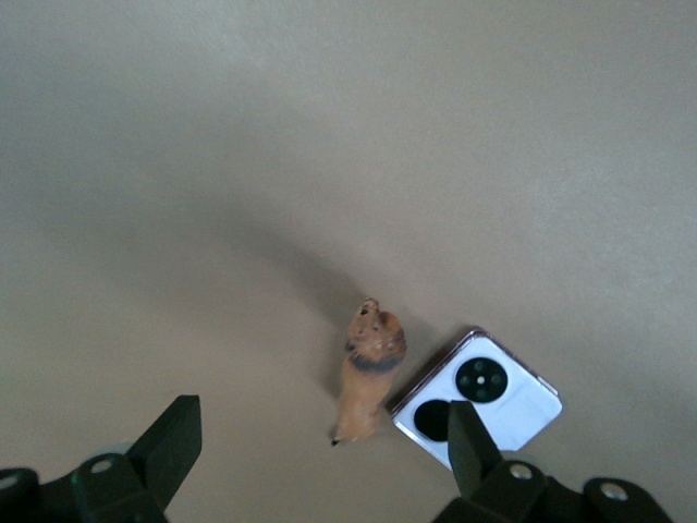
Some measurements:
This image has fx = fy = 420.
Is the lion statue small enough across to fit a 0.047 m opening?
Answer:
yes
